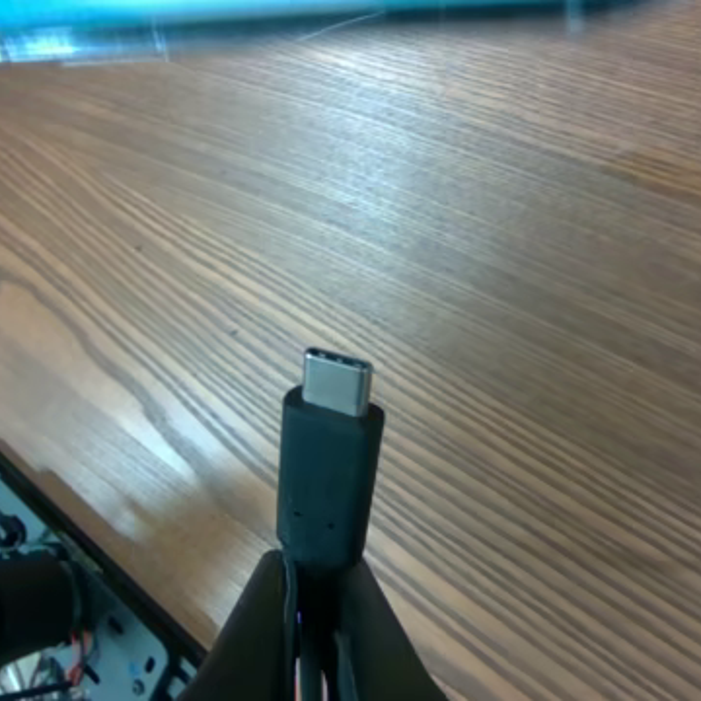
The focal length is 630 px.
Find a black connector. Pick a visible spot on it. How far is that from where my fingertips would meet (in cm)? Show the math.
Where the fingertips would meet: pixel (313, 580), depth ≈ 9.5 cm
Black connector: pixel (332, 419), depth ≈ 7.9 cm
Ahead = object depth − fingertip depth = 7.9 − 9.5 = -1.6 cm
Right of the fingertips ≈ 0.2 cm
Down from the fingertips ≈ -2.6 cm
Straight-line distance = √(ahead² + right² + down²) = √((-1.6)² + 0.2² + (-2.6)²) = 3.1 cm
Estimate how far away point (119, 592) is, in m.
0.398
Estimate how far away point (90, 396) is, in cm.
45.1
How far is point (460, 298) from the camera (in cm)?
33.2
